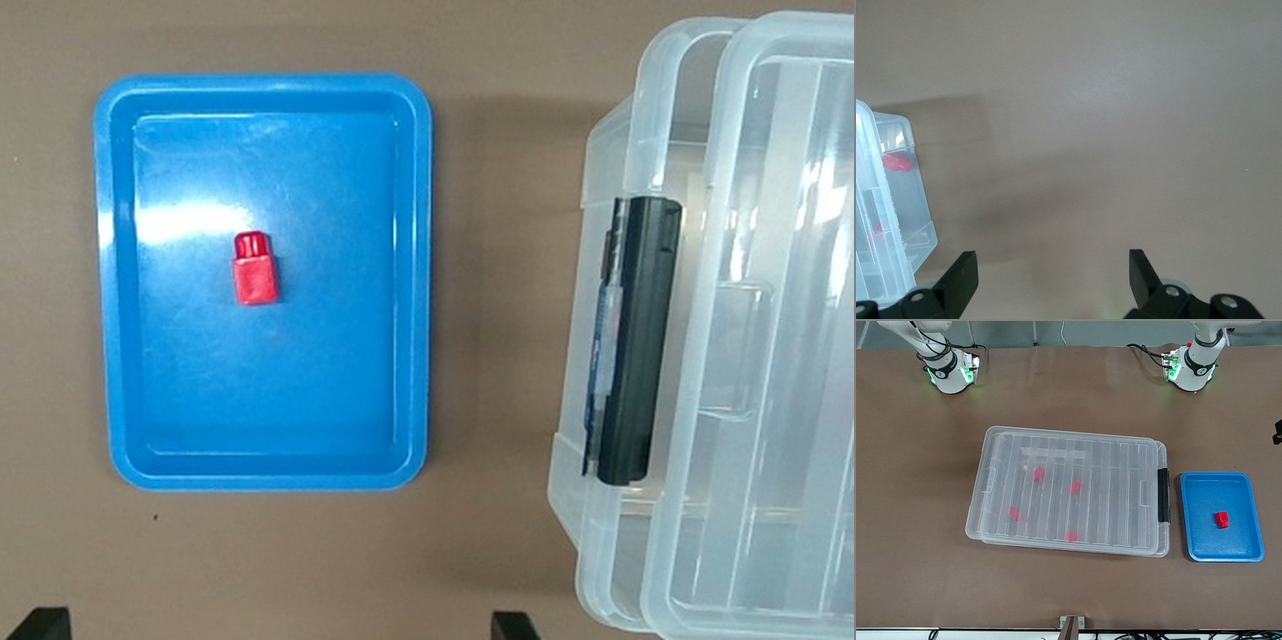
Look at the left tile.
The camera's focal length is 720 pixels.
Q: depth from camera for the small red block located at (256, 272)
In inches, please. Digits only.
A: 22.4
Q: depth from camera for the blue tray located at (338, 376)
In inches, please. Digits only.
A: 24.2
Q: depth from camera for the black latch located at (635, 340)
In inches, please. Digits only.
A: 17.2
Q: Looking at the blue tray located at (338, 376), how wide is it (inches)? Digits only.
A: 10.4
